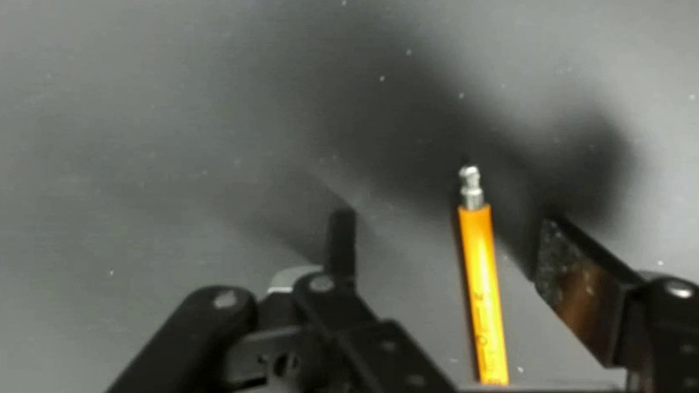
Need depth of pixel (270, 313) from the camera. about 12.4cm
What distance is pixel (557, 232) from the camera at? about 16.0cm
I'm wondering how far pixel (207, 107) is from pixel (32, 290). about 7.8cm
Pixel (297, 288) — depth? about 12.3cm
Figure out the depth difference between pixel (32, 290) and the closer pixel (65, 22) about 3.2cm
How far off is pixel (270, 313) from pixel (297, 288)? about 0.8cm
